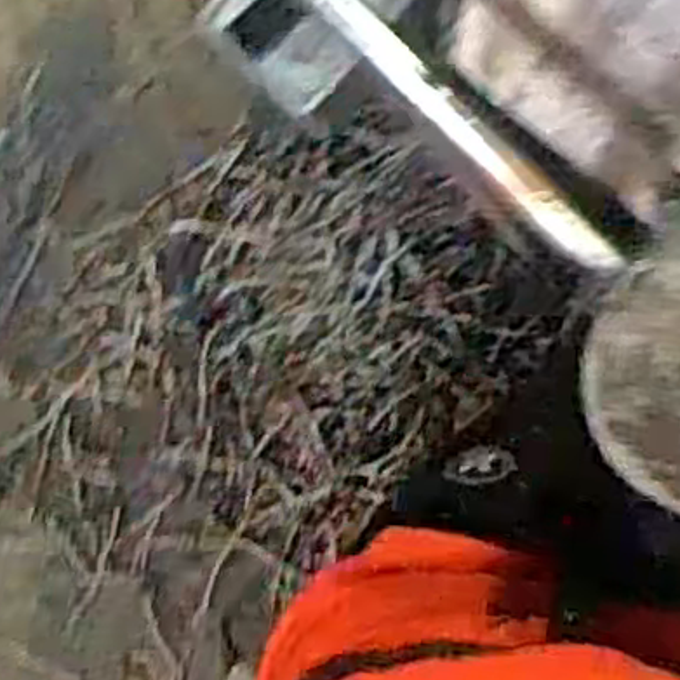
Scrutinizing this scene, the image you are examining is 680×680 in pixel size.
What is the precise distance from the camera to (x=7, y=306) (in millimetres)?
1357

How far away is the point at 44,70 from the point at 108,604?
0.614 meters

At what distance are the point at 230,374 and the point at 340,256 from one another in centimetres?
18.5

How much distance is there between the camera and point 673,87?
0.581 meters

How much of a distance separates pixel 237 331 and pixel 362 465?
7.82 inches

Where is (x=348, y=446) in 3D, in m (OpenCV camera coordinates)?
(0.010, 0.111, 1.253)

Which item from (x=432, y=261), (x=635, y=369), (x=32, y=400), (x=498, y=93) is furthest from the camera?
(x=32, y=400)

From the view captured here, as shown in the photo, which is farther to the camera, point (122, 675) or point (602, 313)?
point (122, 675)

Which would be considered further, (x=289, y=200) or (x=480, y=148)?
(x=289, y=200)

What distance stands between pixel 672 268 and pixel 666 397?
47 millimetres

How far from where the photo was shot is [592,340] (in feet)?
1.418

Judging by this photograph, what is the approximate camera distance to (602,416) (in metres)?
0.429

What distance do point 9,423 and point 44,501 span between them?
98 mm

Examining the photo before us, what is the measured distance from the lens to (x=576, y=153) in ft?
2.063

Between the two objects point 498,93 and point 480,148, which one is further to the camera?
point 498,93

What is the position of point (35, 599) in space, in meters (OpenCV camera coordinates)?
(-0.336, 0.285, 1.330)

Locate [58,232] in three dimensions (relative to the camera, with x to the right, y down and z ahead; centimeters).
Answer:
(-32.6, -12.6, 137.1)

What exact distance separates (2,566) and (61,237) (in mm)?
376

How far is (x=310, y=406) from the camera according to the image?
1268 mm

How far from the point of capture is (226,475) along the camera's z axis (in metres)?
1.298

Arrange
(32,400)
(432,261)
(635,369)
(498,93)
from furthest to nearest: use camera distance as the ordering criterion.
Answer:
1. (32,400)
2. (432,261)
3. (498,93)
4. (635,369)

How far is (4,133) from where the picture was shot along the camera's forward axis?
4.498 feet

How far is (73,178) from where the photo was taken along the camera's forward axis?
1.374 metres
